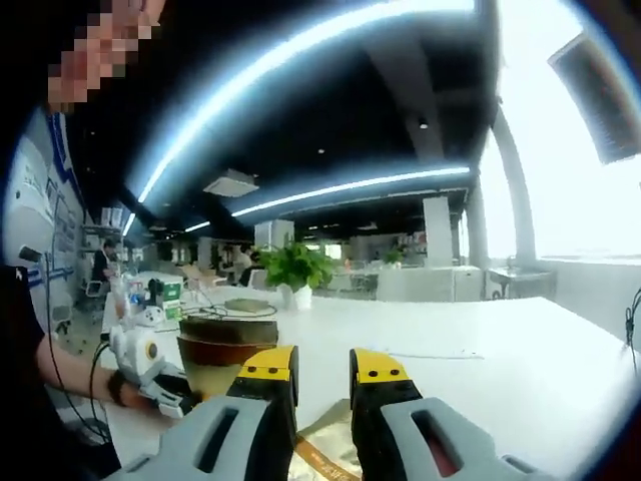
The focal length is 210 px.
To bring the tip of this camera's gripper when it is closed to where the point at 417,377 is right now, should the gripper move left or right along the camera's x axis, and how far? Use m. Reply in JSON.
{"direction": "right", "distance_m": 0.156}

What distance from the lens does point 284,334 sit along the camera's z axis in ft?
2.06

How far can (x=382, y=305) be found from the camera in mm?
1019

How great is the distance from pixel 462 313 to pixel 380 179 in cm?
376.9

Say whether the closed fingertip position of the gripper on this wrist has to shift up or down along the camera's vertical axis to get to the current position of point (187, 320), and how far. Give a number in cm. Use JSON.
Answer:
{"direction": "down", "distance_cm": 3.0}

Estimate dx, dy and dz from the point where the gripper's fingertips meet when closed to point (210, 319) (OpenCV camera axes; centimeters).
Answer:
(-15.0, 2.8, 8.1)

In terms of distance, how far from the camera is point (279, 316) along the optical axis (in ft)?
2.79

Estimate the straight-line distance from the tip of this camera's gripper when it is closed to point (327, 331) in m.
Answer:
0.58

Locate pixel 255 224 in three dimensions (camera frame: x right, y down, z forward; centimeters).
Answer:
(-199.1, -59.1, 541.3)

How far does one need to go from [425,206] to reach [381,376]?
5.88 meters

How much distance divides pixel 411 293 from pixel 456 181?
4437 millimetres

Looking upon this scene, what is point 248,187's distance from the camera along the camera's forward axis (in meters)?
3.98

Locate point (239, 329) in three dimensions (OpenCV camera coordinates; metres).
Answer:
(-0.098, 0.088, 0.203)

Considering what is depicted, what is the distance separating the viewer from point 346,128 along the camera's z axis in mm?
2702

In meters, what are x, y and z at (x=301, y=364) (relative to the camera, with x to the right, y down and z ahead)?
(-0.065, 0.264, 0.425)

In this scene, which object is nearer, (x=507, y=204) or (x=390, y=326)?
(x=390, y=326)

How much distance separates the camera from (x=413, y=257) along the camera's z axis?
521.6 cm

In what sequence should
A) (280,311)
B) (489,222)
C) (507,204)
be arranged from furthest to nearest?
(489,222), (507,204), (280,311)

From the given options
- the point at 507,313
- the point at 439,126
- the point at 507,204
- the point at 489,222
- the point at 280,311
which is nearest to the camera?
the point at 507,313

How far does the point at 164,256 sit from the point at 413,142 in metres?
6.56

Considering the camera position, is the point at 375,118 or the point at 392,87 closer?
the point at 392,87

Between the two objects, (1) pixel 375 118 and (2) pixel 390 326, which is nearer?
(2) pixel 390 326

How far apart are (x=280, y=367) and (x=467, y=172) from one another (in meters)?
5.07

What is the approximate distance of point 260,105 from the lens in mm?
2100

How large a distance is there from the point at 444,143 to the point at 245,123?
10.320ft

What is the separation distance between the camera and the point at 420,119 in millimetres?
2431

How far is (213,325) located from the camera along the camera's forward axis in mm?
200
